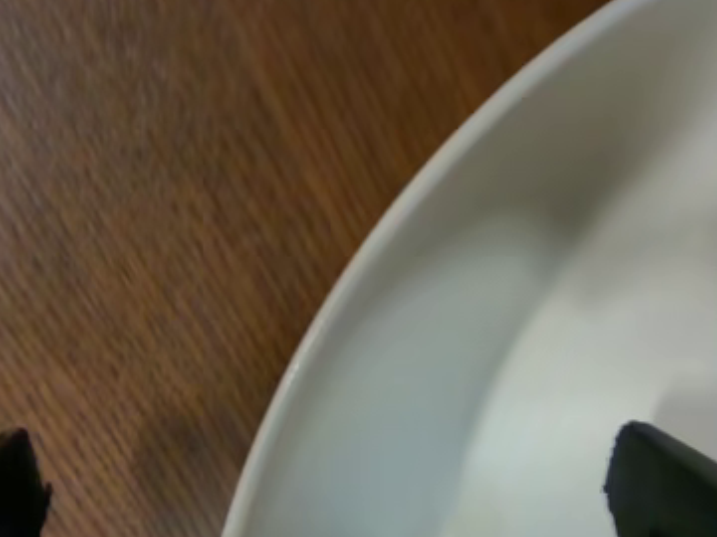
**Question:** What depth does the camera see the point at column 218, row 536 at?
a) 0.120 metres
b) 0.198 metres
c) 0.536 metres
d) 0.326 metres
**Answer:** a

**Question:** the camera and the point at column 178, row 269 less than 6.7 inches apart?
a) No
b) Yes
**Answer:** b

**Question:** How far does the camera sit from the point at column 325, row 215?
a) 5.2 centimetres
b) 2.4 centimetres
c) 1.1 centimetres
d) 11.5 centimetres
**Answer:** d

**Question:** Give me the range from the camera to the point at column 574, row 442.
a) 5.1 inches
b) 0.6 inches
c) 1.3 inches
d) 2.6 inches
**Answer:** a

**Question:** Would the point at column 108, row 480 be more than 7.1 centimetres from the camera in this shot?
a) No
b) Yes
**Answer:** b

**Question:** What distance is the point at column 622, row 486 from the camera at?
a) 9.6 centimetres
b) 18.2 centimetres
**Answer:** a

